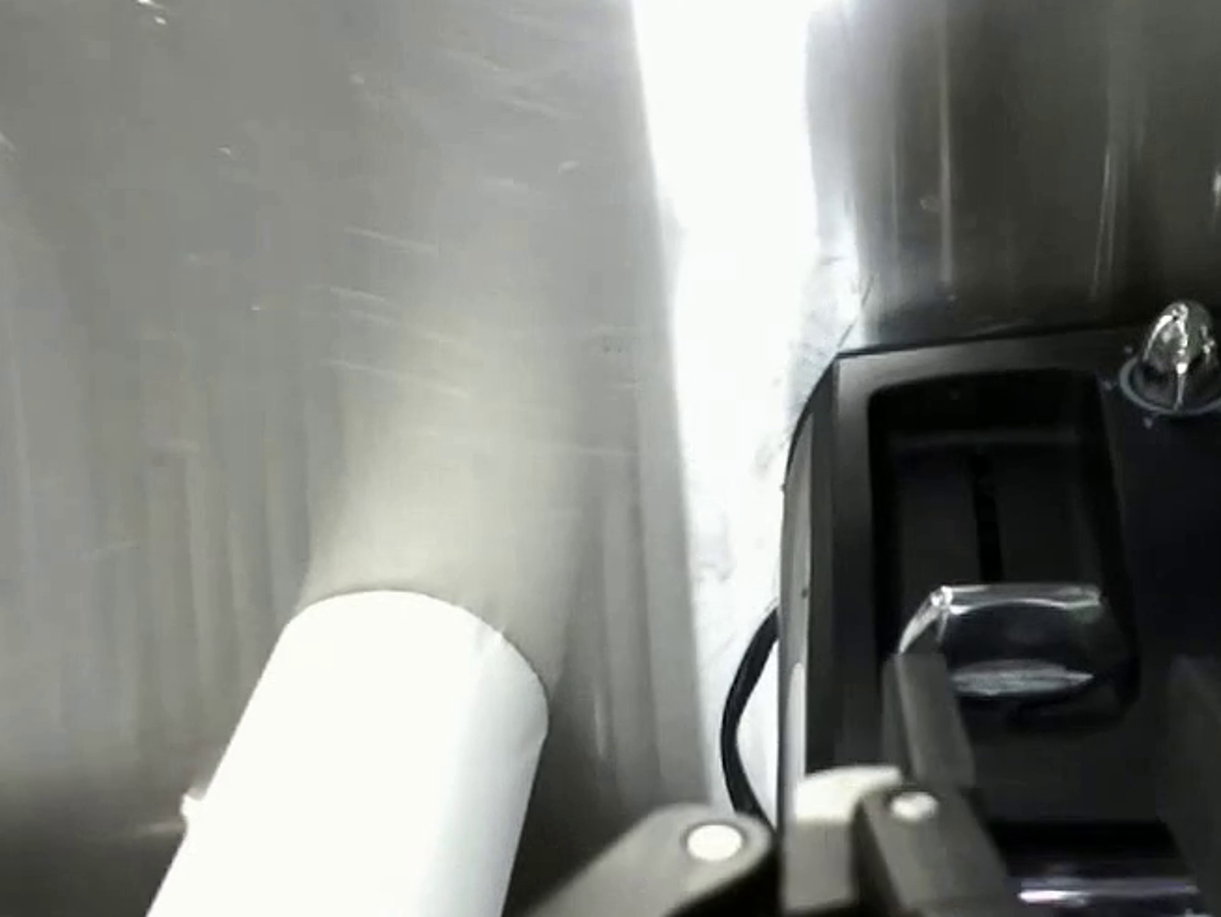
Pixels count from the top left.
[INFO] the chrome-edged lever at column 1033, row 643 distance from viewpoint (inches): 11.0
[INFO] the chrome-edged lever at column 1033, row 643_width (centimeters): 2.4
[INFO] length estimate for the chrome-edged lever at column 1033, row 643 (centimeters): 4.7
